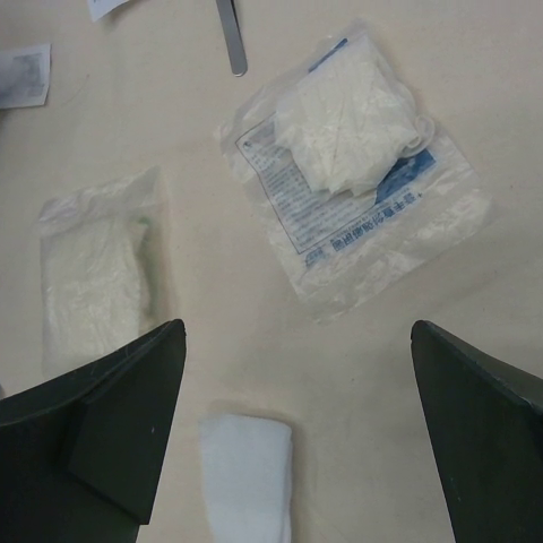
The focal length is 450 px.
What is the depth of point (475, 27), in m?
0.21
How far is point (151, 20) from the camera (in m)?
0.29
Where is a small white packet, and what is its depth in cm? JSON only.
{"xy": [19, 70], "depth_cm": 34.1}
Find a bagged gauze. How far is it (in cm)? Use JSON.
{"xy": [346, 121], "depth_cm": 21.7}
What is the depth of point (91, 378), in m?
0.09
